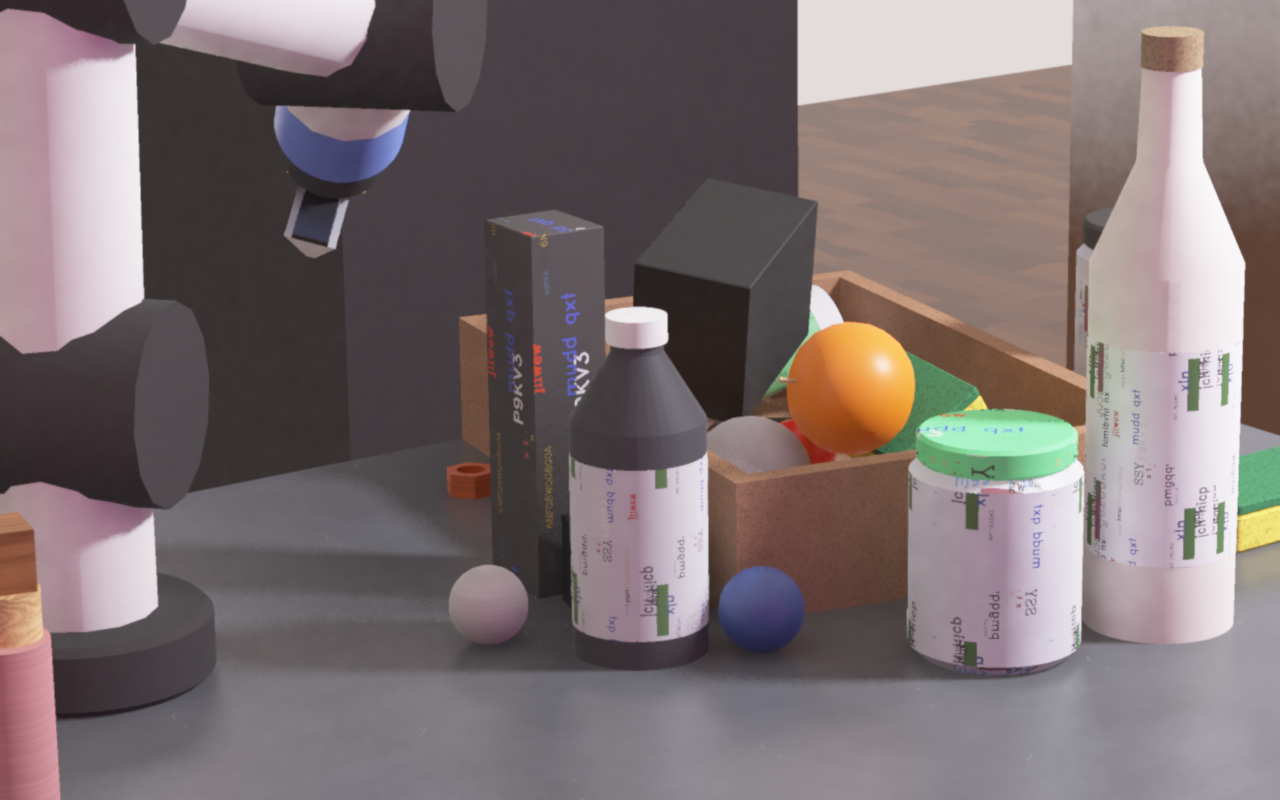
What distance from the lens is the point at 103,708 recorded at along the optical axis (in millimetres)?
1741

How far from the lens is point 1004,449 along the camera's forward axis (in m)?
1.756

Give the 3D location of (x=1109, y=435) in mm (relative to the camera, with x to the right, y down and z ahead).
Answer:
(232, 18, 1811)

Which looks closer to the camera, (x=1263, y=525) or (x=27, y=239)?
(x=27, y=239)

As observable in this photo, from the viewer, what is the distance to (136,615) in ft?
5.814

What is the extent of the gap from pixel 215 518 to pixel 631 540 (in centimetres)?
35.6

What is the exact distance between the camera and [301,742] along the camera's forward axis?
67.26 inches

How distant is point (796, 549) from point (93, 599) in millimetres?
359

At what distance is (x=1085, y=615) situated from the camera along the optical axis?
1.854 meters

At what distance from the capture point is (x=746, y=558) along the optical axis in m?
1.854

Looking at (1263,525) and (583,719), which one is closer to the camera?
(583,719)

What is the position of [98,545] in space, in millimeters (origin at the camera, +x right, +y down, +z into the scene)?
(-258, 69, 1749)

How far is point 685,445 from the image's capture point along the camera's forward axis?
1.776 metres

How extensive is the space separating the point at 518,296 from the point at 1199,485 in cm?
35.7

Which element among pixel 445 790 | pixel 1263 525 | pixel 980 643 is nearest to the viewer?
pixel 445 790

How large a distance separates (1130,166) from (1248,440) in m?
1.963

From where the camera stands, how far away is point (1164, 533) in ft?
5.937
